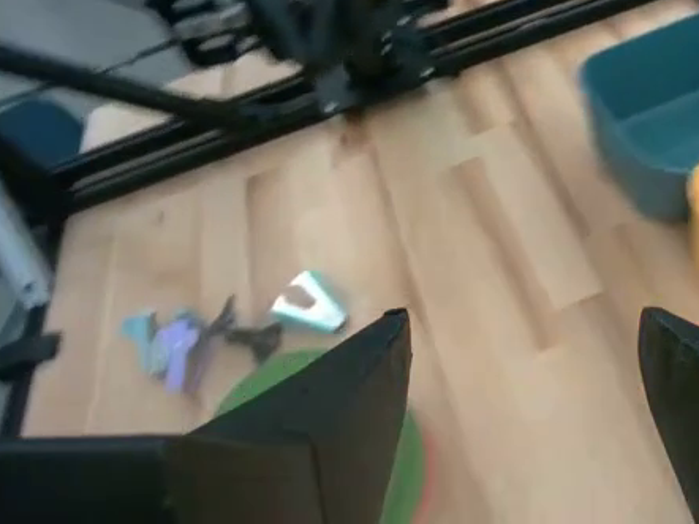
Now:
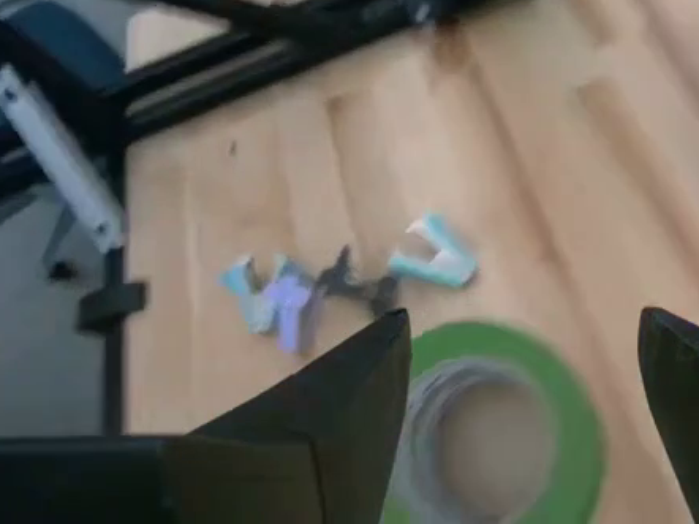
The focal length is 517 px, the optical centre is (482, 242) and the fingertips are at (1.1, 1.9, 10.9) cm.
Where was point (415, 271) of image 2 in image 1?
[294, 318]
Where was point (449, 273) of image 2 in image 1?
[324, 319]
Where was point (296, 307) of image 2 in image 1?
[183, 351]
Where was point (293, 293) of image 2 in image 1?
[182, 337]
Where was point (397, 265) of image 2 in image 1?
[279, 313]
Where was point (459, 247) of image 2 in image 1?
[333, 297]
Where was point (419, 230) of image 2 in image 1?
[301, 283]
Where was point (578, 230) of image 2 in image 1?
[438, 282]
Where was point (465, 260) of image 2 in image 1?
[338, 308]
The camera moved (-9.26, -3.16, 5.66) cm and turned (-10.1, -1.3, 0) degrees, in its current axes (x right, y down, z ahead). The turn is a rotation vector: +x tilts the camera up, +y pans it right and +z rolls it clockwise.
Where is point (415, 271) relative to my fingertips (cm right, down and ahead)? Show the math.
In image 1: (294, 318)
Lens distortion: small
Without the rotation = (294, 318) rotated by (10.1, 1.3, 0) degrees = (309, 226)
Disparity in x = 309 - 415 = -106 px
Pixels from centre = 309 - 482 = -173 px
Depth = (focal length · move right - pixels from centre · move ahead) / disparity = (517 · (-9.26) - (-173) · 5.66) / (-106) = (-4787.42 - (-979.18)) / (-106) = -3808.24 / (-106) = 35.9 cm
Right of the camera = (x - centre x) · depth / focal length = (415 - 482) · 35.9 / 517 = -4.7 cm
Down from the camera = (y - centre y) · depth / focal length = (271 - 242) · 35.9 / 517 = 2.0 cm
Offset = (right, down, depth) - fingertips = (-4.7, 2.0, 35.9) - (1.1, 1.9, 10.9) = (-5.8, 0.1, 25.0) cm
Is that point where the fingertips would close? no
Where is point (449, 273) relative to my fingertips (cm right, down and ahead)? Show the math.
In image 1: (324, 319)
Lens distortion: small
Without the rotation = (324, 319) rotated by (10.1, 1.3, 0) degrees = (338, 227)
Disparity in x = 338 - 449 = -111 px
Pixels from centre = 338 - 482 = -144 px
Depth = (focal length · move right - pixels from centre · move ahead) / disparity = (517 · (-9.26) - (-144) · 5.66) / (-111) = (-4787.42 - (-815.04)) / (-111) = -3972.38 / (-111) = 35.8 cm
Right of the camera = (x - centre x) · depth / focal length = (449 - 482) · 35.8 / 517 = -2.3 cm
Down from the camera = (y - centre y) · depth / focal length = (273 - 242) · 35.8 / 517 = 2.1 cm
Offset = (right, down, depth) - fingertips = (-2.3, 2.1, 35.8) - (1.1, 1.9, 10.9) = (-3.4, 0.2, 24.9) cm
Is that point where the fingertips would close? no
